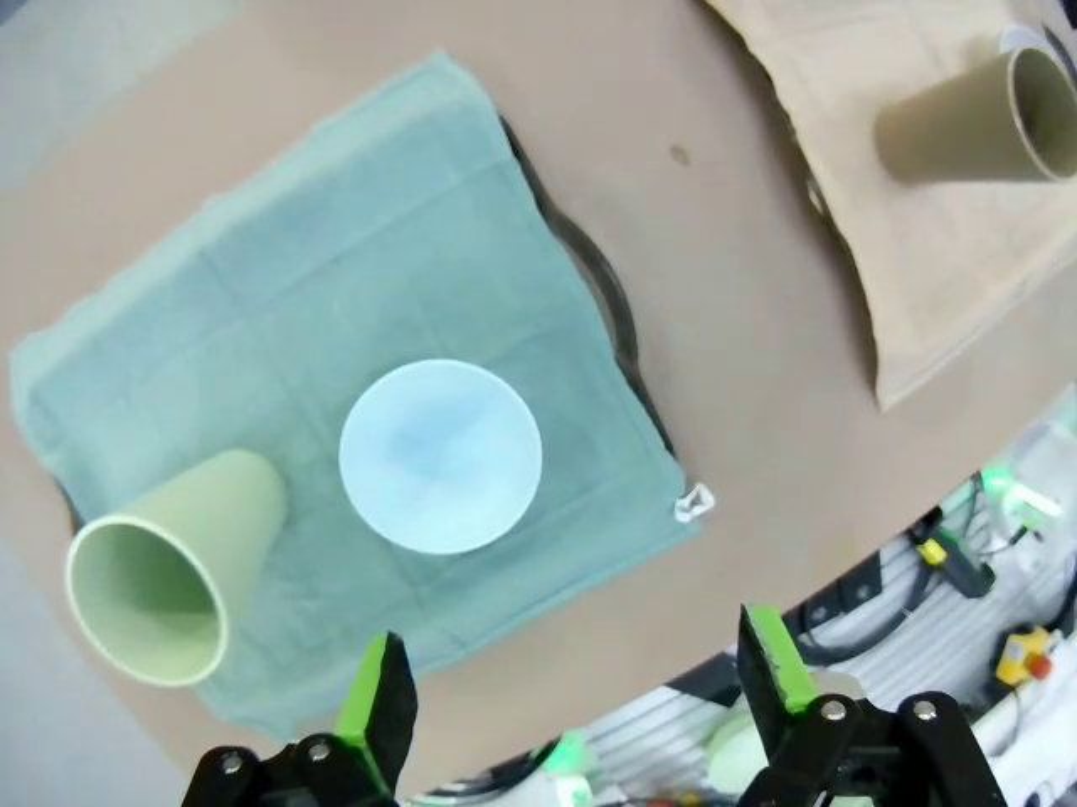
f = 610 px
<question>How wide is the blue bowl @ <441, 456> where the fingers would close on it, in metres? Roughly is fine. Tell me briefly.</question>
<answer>Edge to edge, the blue bowl @ <441, 456> spans 0.12 metres.</answer>
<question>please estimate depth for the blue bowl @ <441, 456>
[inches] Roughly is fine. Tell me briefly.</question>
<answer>The depth of the blue bowl @ <441, 456> is 13 inches.</answer>
